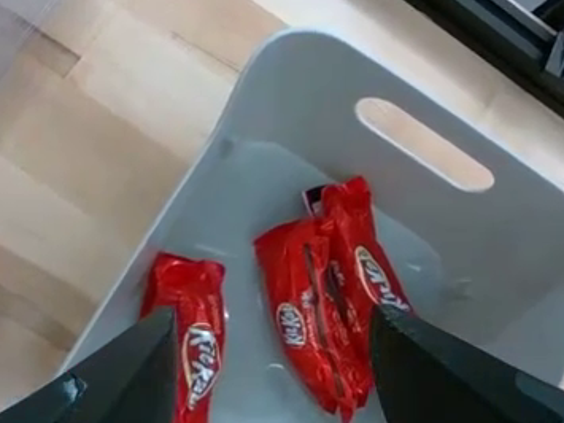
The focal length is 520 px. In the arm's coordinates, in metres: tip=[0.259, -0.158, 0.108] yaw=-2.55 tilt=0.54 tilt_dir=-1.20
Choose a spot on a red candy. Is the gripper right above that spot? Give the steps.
Red candy: pixel (186, 280)
Going straight down, the gripper lands at: (231, 334)
Offset right in the image: about -0.020 m
Offset up in the image: about 0.021 m
Image right, in the arm's axes = (cos(yaw), sin(yaw)) = (cos(-2.55), sin(-2.55)) = (-0.830, -0.558)
Image up, in the arm's axes = (-sin(yaw), cos(yaw)) = (0.558, -0.830)
Move = offset right * image right + offset up * image up = -0.020 * (-0.830, -0.558) + 0.021 * (0.558, -0.830) = (0.028, -0.006) m
Target = tip + move = (0.259, -0.158) + (0.028, -0.006) = (0.287, -0.164) m
Length of the move = sqrt(0.028^2 + (-0.006)^2) = 0.029 m
Lined up (within 0.02 m)? 0.029 >= 0.02, so no
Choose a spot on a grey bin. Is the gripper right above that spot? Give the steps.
Grey bin: pixel (493, 250)
Going straight down, the gripper lands at: (231, 334)
Offset right in the image: about 0.099 m
Offset up in the image: about 0.033 m
Image right, in the arm's axes = (cos(yaw), sin(yaw)) = (cos(-2.55), sin(-2.55)) = (-0.830, -0.558)
Image up, in the arm's axes = (-sin(yaw), cos(yaw)) = (0.558, -0.830)
Move = offset right * image right + offset up * image up = 0.099 * (-0.830, -0.558) + 0.033 * (0.558, -0.830) = (-0.064, -0.083) m
Target = tip + move = (0.259, -0.158) + (-0.064, -0.083) = (0.195, -0.241) m
Length of the move = sqrt((-0.064)^2 + (-0.083)^2) = 0.105 m
Lined up (within 0.02 m)? 0.105 >= 0.02, so no
